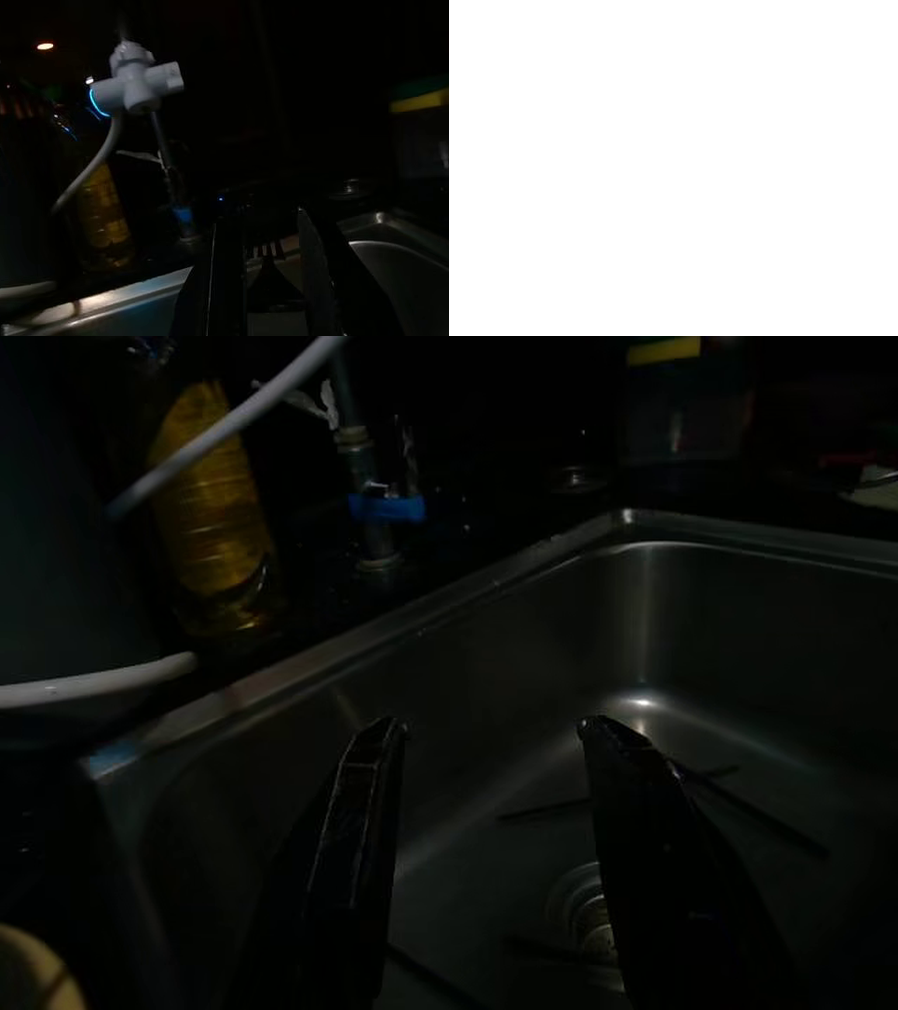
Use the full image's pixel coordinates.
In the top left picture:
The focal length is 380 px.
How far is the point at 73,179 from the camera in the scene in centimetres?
52.9

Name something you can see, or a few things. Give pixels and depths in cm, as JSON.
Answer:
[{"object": "tap", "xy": [141, 83], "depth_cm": 33.7}]

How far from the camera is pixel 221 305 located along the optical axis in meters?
0.067

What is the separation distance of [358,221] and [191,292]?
1.516 feet

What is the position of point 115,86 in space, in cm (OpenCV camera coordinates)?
(-9.8, -7.3, 34.1)

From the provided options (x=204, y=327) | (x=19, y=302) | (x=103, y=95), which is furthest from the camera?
(x=19, y=302)

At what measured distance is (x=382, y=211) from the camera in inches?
19.32

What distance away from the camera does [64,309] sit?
477mm

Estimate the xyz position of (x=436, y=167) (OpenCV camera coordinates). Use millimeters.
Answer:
(302, -1, 520)

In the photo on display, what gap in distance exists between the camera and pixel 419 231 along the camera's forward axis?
1.362ft

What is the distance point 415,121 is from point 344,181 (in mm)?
133

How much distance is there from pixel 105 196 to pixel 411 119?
445 mm

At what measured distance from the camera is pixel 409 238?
428mm

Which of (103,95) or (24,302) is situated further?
(24,302)

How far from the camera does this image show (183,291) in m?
0.078

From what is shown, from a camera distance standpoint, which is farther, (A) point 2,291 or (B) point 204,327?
(A) point 2,291

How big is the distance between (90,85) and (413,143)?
17.29 inches

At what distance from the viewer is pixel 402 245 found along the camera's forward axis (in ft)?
1.368
